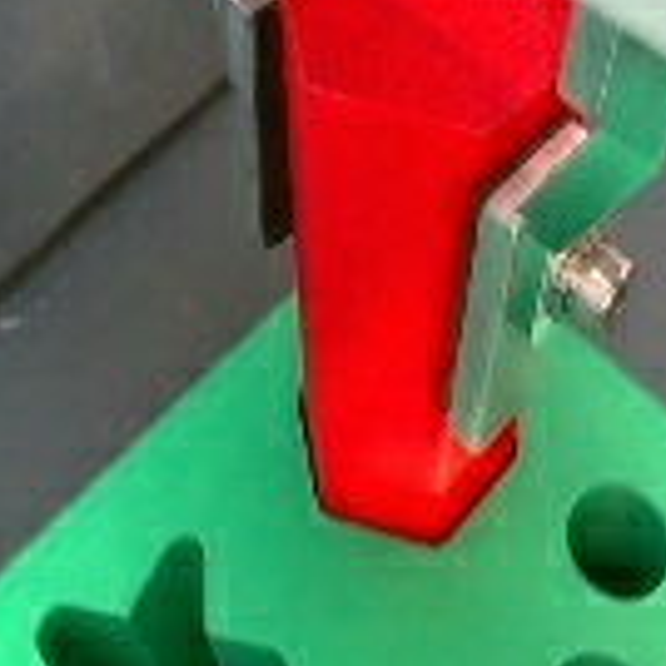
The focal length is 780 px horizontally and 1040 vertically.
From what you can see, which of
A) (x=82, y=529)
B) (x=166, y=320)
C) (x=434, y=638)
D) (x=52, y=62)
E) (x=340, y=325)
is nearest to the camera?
(x=340, y=325)

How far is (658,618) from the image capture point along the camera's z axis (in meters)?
0.15

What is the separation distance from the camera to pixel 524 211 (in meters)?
0.10

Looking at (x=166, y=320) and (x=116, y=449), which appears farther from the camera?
(x=166, y=320)

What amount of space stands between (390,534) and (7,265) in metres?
0.19

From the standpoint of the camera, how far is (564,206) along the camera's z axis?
0.10 meters

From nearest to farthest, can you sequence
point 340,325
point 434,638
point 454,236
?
1. point 454,236
2. point 340,325
3. point 434,638

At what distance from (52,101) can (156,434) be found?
0.15m

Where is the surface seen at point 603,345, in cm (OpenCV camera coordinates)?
(8.9, 0.3, 25.6)

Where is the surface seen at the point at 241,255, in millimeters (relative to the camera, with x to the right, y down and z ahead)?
(-34, -21, 294)

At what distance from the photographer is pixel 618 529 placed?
17.7cm

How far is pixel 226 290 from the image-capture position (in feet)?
0.93

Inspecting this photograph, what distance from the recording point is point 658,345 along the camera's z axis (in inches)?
9.99

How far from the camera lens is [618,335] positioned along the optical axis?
257 millimetres

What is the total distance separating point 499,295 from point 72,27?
9.69 inches

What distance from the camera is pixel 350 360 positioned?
0.14m

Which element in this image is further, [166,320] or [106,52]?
[106,52]

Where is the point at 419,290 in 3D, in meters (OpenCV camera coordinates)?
(0.014, -0.005, 0.126)

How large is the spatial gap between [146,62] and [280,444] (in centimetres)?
18.0

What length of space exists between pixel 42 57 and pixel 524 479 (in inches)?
8.79

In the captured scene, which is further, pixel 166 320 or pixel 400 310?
pixel 166 320

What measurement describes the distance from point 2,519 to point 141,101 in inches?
5.50

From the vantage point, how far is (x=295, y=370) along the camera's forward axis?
0.649ft
